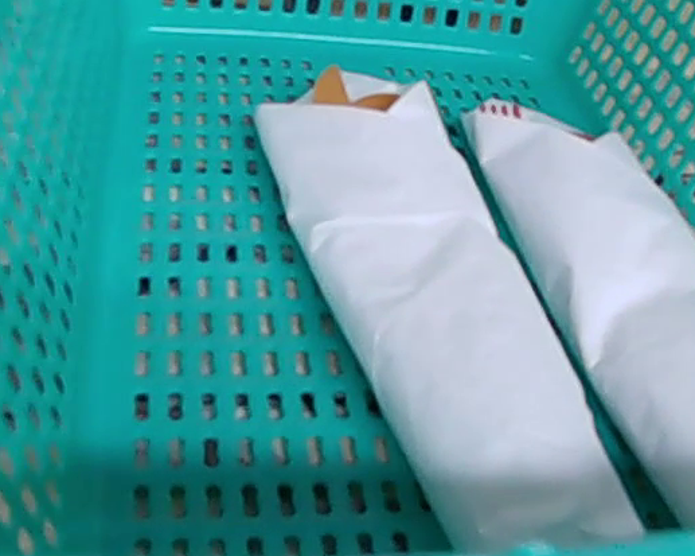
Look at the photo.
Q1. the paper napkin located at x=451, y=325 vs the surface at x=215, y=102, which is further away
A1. Probably the surface at x=215, y=102.

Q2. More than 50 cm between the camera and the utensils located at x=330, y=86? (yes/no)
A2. No

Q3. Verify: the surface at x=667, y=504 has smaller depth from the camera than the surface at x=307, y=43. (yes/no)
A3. Yes

